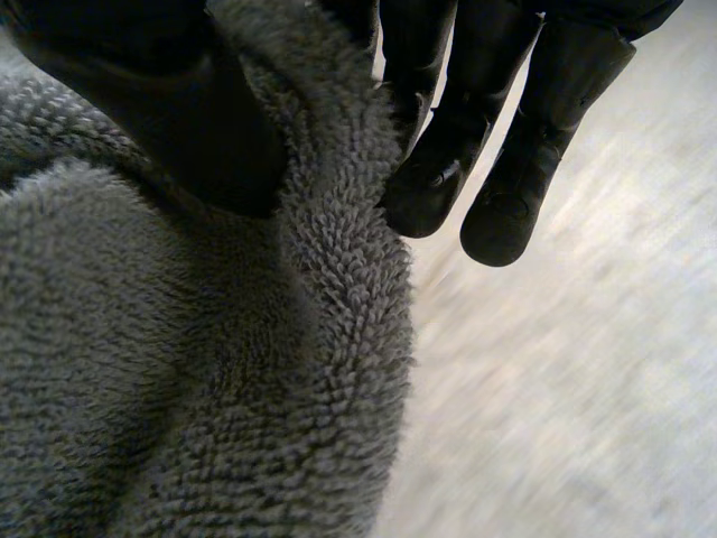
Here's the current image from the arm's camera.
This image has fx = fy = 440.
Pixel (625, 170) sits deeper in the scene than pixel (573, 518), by 24.5 centimetres.
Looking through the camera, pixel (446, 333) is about 62.1 centimetres away.
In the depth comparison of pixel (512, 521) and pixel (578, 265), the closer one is pixel (512, 521).
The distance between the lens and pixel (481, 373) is 58.3 centimetres.
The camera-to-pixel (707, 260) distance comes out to 62.3 centimetres.
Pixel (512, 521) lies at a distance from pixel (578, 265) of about 36.5 centimetres.
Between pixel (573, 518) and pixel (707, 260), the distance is 41.3 centimetres.
